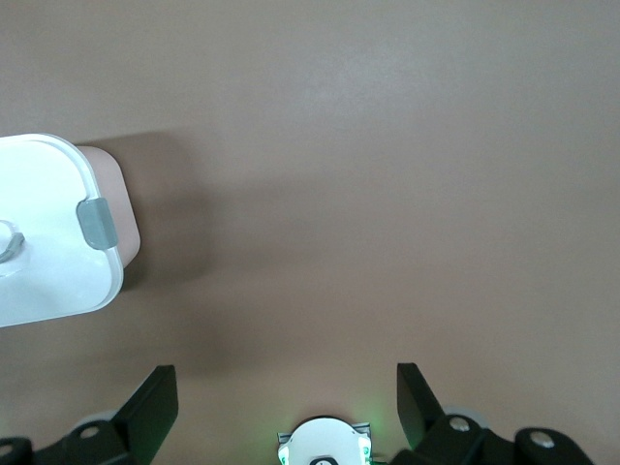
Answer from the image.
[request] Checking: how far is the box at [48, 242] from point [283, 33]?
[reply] 43.1 centimeters.
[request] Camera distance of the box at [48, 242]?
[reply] 47.2 centimeters.
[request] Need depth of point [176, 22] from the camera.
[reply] 54.2 centimeters.
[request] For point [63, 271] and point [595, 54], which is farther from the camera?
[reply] Point [595, 54].
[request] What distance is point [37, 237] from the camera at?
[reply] 47.0 centimeters.
